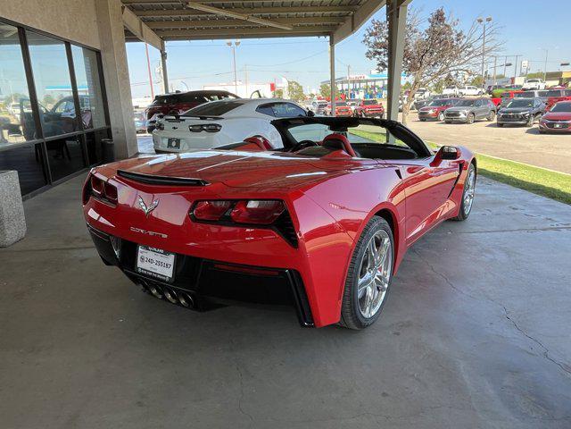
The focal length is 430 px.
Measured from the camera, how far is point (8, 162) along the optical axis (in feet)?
20.9

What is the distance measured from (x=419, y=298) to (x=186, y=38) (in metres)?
17.7

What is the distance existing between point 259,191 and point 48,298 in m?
2.11

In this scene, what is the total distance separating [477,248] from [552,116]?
1814 cm

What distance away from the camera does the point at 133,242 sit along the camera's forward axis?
247 cm

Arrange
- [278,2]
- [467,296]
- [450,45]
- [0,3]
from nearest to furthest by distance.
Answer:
[467,296] < [0,3] < [278,2] < [450,45]

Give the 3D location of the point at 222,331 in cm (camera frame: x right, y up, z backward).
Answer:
(-40, -75, -277)

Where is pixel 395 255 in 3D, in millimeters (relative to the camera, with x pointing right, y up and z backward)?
(781, -288, -3059)

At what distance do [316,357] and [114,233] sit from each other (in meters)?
1.38

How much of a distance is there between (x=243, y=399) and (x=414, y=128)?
2397 centimetres

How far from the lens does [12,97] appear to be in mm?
6590

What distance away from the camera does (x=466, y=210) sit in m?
5.18

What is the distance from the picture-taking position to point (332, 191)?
7.57ft

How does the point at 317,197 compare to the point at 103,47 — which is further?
the point at 103,47

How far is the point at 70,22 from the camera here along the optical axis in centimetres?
850

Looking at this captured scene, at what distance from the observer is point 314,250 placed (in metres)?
2.14

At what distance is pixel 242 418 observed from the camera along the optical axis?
2014 millimetres

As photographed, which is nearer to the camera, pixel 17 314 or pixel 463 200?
pixel 17 314

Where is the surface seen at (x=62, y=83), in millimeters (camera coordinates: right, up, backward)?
(-4373, 2568, -8477)

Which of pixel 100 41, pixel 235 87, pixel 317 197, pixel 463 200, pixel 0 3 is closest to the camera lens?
pixel 317 197

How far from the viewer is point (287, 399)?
214cm

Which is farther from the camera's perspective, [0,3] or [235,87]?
[235,87]

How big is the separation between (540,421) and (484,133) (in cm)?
2064
